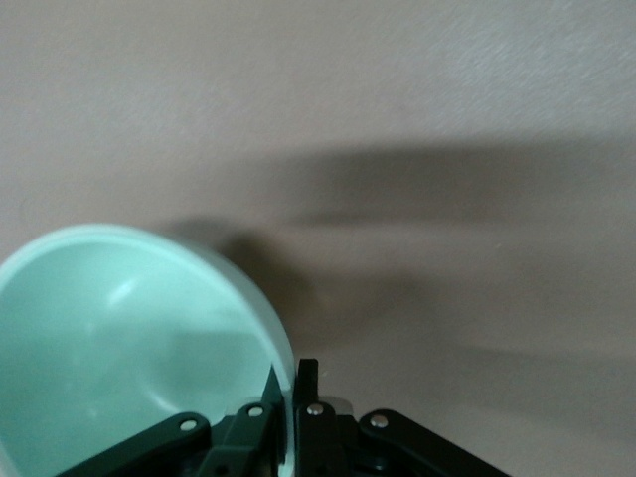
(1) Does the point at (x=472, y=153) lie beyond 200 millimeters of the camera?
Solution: nope
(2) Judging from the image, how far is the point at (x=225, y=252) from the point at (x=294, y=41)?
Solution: roughly 100 millimeters
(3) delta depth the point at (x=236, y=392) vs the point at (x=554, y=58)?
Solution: roughly 70 millimeters
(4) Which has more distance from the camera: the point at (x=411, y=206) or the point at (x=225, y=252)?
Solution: the point at (x=225, y=252)
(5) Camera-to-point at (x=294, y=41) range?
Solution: roughly 148 millimeters
